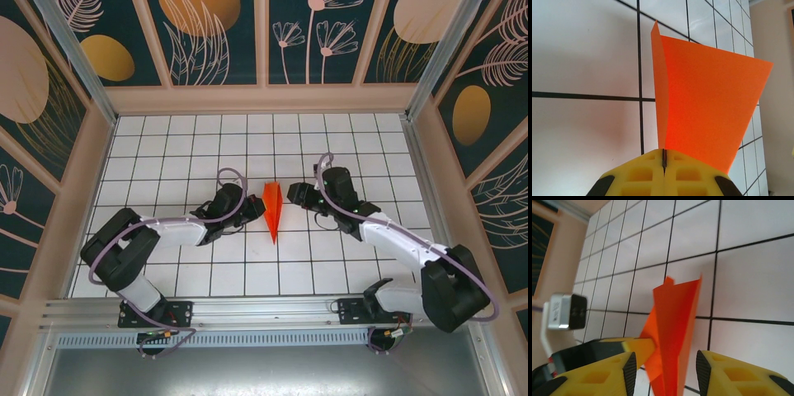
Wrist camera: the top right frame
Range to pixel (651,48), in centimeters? The depth is 18.9 centimeters.
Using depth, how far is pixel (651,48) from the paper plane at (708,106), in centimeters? Close to 11.7 centimeters.
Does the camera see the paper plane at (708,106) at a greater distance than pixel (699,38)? No.
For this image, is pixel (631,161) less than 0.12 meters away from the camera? Yes.
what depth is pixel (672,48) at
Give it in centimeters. Pixel (672,48) sits about 10.0 centimeters away.
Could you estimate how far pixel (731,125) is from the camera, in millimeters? 102 millimeters, roughly.
